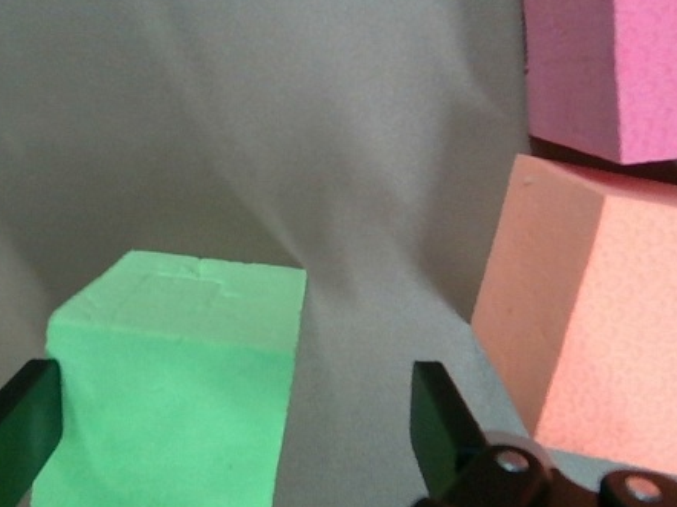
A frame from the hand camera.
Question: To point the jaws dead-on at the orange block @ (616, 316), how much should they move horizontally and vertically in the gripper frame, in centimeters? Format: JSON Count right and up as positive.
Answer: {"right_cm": 8.3, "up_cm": 3.4}

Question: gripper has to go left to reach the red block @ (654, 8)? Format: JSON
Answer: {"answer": false}

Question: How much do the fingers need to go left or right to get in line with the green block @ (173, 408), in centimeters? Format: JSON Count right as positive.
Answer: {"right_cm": -1.3}

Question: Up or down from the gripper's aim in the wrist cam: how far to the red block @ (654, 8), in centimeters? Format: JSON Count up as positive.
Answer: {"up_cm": 9.8}

